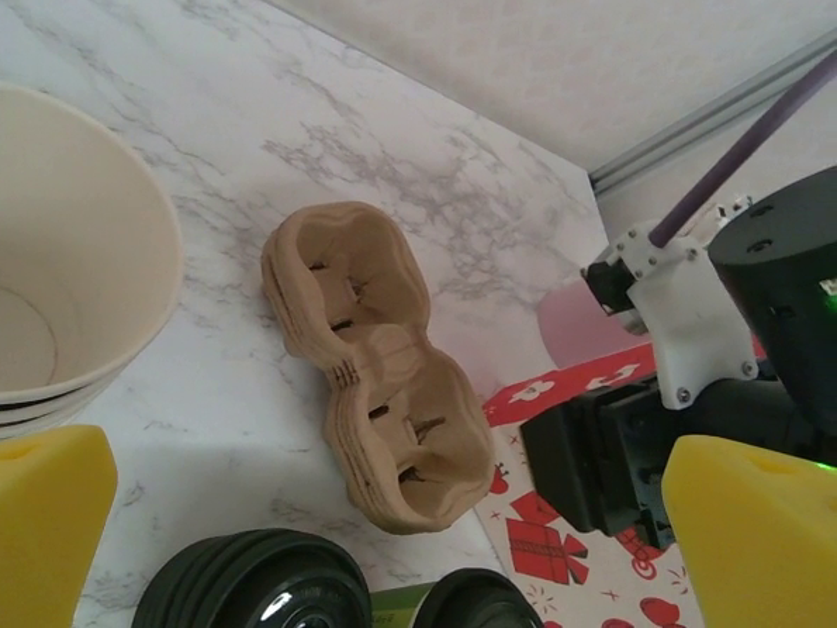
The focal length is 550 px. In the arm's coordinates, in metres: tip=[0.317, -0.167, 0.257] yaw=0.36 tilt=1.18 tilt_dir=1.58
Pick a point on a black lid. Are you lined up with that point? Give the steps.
Black lid: pixel (473, 599)
Where the gripper would land, going straight down: (62, 551)
Gap right in the image ≈ 0.155 m
Gap up in the image ≈ -0.017 m
Image right, in the arm's axes = (cos(yaw), sin(yaw)) = (cos(0.36), sin(0.36)) = (0.936, 0.352)
Image up, in the arm's axes = (-sin(yaw), cos(yaw)) = (-0.352, 0.936)
Move = gap right · image right + gap up · image up = 0.155 · (0.936, 0.352) + (-0.017) · (-0.352, 0.936) = (0.151, 0.039) m
Target = tip + move = (0.317, -0.167) + (0.151, 0.039) = (0.468, -0.128) m
Distance to move = √(0.151² + 0.039²) = 0.156 m
Lined up (within 0.02 m)? 0.156 ≥ 0.02, so no
